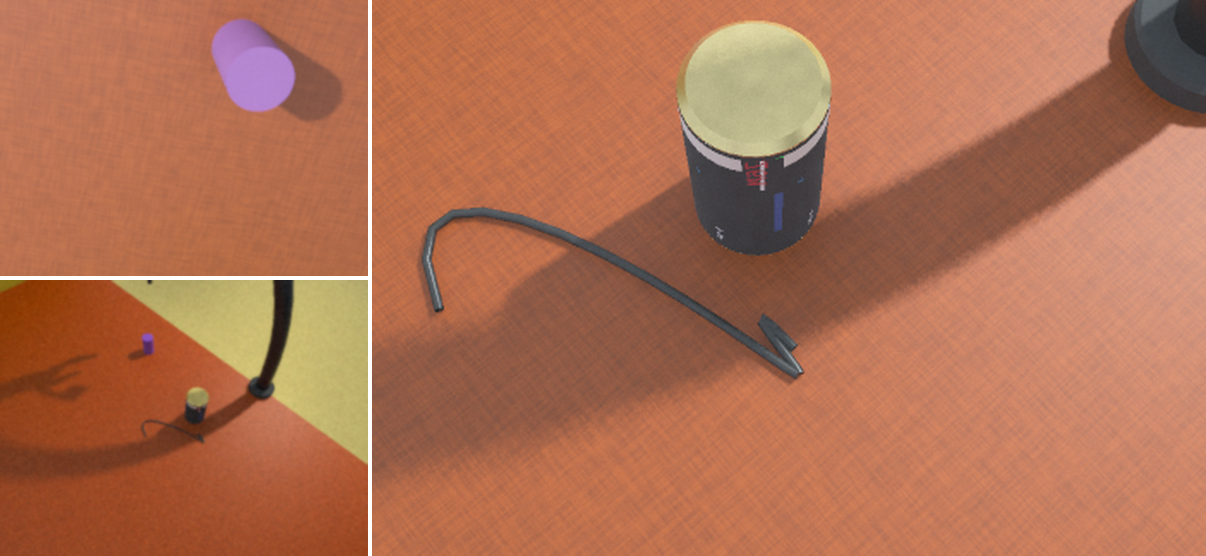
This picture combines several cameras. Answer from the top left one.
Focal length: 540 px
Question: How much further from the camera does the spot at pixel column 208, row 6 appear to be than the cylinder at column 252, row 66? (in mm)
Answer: 52 millimeters

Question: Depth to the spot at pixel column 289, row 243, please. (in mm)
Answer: 441 millimeters

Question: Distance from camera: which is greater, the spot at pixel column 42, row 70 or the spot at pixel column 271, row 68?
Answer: the spot at pixel column 42, row 70

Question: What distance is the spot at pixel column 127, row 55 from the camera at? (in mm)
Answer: 365 millimeters

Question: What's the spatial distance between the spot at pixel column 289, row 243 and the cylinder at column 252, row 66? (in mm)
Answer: 192 millimeters

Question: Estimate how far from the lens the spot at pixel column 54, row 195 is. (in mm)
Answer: 407 millimeters

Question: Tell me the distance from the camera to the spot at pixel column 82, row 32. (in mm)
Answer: 355 millimeters

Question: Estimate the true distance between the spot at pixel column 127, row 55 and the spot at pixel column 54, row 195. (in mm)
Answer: 125 millimeters

